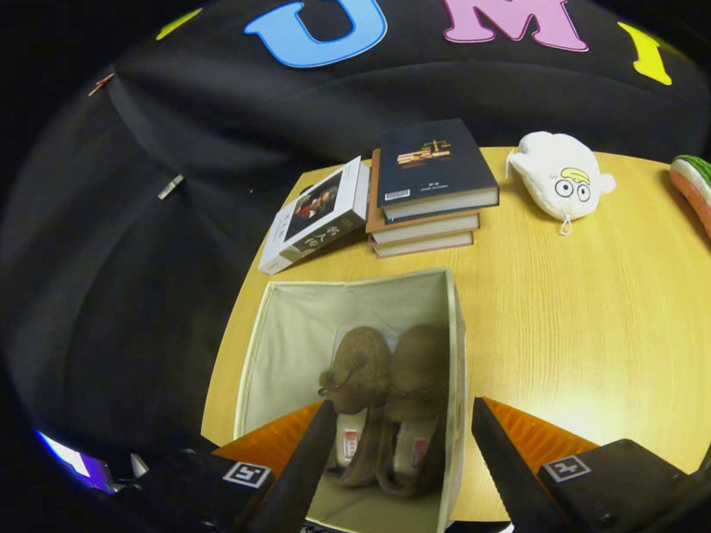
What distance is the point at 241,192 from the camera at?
0.92 meters
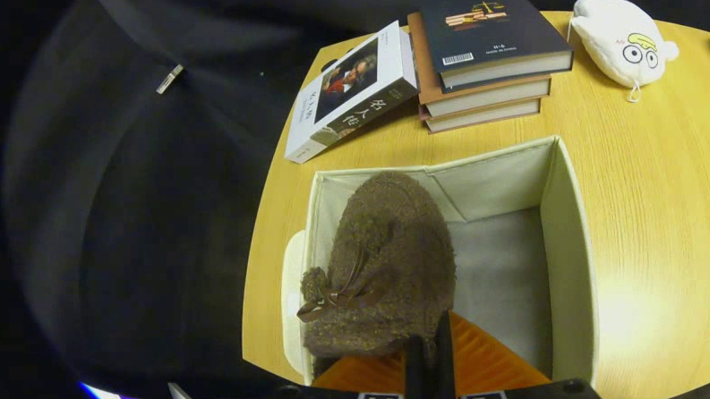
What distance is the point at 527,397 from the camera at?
0.05 meters
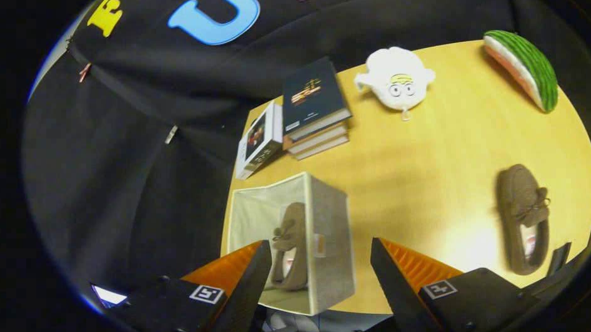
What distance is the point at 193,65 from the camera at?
0.69 meters
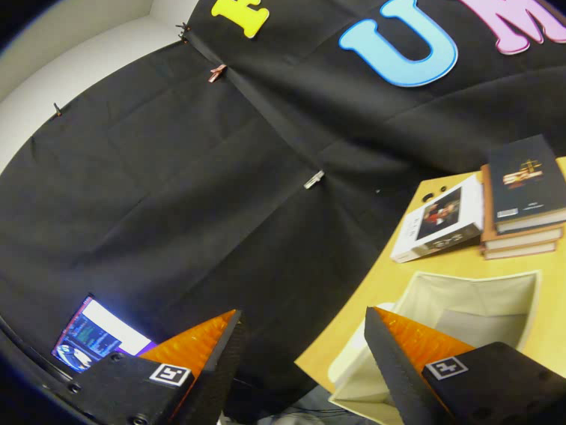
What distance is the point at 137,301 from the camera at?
0.74 meters
